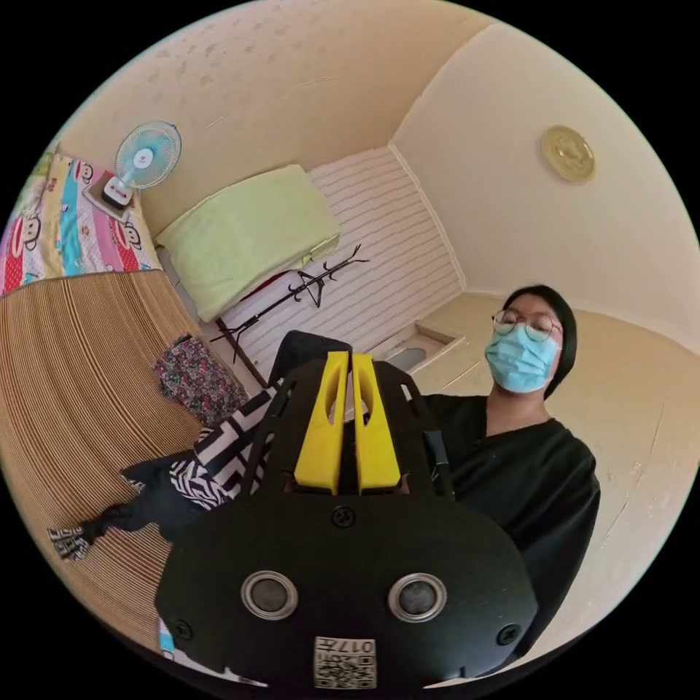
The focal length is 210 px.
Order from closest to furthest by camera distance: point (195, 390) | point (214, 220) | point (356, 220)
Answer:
point (195, 390)
point (214, 220)
point (356, 220)

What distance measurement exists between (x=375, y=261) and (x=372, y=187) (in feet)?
3.192

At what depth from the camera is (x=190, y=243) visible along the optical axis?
4.597 ft

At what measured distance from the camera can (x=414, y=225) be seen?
227.1 cm

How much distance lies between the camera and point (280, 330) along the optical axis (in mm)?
2475

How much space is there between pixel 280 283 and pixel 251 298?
15.97 inches

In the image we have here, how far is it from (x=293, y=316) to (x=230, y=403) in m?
1.756

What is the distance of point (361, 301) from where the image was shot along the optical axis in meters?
2.535

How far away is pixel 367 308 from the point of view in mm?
2576

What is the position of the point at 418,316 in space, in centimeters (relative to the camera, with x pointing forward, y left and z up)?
(269.9, -88.1, 56.0)

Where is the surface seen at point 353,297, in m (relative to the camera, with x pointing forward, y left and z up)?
(2.496, 0.013, 0.745)

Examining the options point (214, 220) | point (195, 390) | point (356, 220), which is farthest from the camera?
point (356, 220)

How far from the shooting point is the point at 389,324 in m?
2.687

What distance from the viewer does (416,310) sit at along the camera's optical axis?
104.90 inches

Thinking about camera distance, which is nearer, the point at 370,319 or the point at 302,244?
the point at 302,244

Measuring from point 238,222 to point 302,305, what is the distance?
1.202 metres

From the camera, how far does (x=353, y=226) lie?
7.153 ft

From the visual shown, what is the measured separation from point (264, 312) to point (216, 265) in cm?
81.0

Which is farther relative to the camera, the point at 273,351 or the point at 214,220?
the point at 273,351

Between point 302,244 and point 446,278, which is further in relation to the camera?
point 446,278

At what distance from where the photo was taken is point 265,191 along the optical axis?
1.514 meters

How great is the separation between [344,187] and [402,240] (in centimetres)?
98.8

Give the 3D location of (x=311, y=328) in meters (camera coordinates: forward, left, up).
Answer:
(2.506, 0.529, 0.356)
